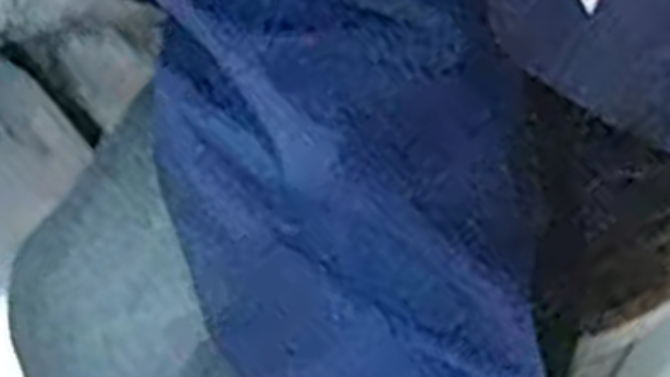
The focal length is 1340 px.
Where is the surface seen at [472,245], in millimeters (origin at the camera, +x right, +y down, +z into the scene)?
(45, 19, 442)

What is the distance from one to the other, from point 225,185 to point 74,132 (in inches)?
9.45

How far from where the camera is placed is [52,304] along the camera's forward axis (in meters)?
0.514

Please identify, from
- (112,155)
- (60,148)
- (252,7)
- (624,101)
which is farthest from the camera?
(60,148)

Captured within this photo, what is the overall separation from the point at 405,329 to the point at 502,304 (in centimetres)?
3.4

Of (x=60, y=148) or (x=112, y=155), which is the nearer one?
(x=112, y=155)

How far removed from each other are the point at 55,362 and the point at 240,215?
0.106m

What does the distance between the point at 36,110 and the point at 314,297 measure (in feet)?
0.889

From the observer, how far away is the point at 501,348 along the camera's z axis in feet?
1.447

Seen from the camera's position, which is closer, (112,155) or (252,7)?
(252,7)

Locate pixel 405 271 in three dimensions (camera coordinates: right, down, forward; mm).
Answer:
(23, 28, 441)

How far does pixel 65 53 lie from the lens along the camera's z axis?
68.6 cm

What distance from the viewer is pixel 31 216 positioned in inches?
26.00

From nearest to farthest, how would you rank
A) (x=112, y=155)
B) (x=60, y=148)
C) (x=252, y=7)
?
(x=252, y=7), (x=112, y=155), (x=60, y=148)

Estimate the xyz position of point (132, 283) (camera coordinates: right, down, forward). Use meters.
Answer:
(-0.075, 0.035, 0.495)

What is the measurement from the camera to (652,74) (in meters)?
0.295

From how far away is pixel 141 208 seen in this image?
1.632 feet

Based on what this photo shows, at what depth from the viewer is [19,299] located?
1.742ft

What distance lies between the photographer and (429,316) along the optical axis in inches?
17.36

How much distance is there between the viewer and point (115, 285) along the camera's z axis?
1.637 ft

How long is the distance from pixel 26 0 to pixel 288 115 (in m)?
0.249

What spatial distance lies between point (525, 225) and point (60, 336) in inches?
7.26
